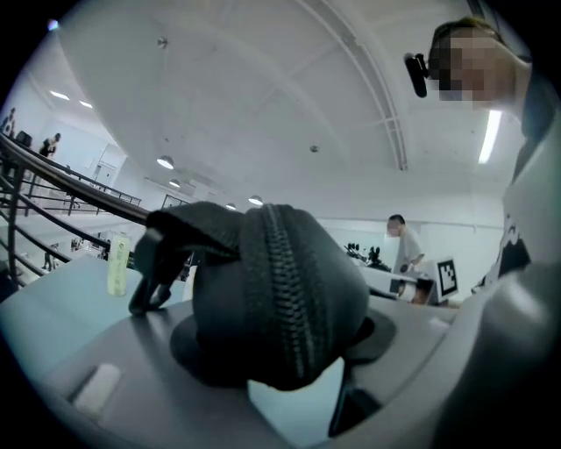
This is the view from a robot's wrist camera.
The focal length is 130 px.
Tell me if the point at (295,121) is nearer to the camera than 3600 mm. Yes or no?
Yes

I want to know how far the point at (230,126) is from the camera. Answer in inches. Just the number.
114.1

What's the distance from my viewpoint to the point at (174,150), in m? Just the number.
3.811

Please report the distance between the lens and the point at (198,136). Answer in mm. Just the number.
3226

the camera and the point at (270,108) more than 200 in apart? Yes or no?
No

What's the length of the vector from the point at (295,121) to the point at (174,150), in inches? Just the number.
184.9

